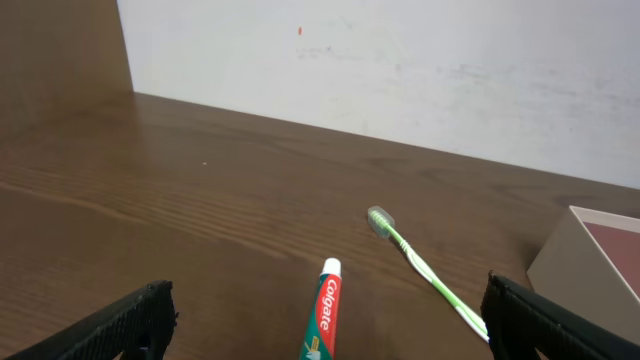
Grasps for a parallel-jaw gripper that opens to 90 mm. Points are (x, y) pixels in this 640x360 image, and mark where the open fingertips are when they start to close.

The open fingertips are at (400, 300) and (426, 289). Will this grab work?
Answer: No

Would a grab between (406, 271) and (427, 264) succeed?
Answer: Yes

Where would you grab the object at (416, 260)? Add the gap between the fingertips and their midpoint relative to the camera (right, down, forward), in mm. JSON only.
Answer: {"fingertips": [[394, 266], [428, 258]], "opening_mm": 43, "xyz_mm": [94, 85, 340]}

